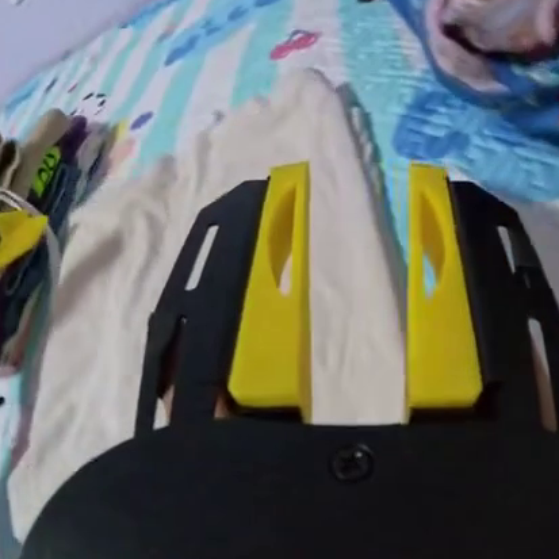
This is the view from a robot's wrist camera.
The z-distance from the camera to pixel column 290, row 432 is 6 cm.
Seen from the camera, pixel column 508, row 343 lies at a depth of 7 cm.
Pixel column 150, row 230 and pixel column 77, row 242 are 11 cm apart.
